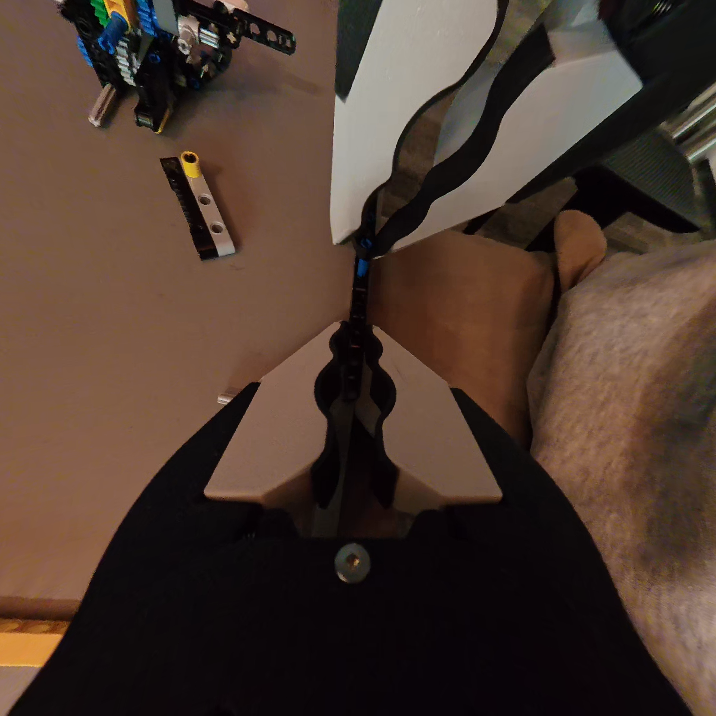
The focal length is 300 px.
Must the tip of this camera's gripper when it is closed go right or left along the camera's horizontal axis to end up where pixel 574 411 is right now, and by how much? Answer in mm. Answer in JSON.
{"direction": "right", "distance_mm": 105}

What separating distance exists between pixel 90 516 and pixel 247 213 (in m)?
0.146

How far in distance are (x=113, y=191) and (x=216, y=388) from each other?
0.105 metres

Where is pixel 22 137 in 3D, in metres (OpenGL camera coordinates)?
(-0.150, 0.098, -0.134)

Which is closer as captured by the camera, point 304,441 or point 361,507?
point 304,441

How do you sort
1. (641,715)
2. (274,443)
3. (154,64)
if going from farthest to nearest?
(154,64)
(274,443)
(641,715)

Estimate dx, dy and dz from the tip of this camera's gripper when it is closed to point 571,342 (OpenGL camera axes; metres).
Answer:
(0.114, -0.006, -0.008)

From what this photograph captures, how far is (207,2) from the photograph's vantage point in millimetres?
189

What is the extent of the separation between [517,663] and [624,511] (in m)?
0.120

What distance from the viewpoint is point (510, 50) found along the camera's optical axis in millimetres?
1619

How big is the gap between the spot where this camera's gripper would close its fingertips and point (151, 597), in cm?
12.2

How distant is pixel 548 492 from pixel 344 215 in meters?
0.112

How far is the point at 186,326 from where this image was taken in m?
0.133

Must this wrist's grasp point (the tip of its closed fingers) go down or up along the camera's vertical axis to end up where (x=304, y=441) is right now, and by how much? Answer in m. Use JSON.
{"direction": "down", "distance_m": 0.036}

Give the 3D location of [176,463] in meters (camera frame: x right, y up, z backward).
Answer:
(-0.043, -0.025, -0.071)

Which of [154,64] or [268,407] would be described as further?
[154,64]

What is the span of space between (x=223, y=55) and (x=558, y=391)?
242mm

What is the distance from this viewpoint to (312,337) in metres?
0.150

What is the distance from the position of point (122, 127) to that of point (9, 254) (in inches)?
3.22

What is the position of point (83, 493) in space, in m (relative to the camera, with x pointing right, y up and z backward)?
(-0.098, -0.049, -0.107)

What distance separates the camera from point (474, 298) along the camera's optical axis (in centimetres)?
21.3

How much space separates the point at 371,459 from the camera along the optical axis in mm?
146

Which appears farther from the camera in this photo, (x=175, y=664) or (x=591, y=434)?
(x=591, y=434)

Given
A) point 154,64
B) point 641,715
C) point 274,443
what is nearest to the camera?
point 641,715

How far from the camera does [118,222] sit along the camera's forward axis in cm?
13.7

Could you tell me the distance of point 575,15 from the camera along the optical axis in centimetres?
7.5

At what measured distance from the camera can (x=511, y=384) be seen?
19.8 cm
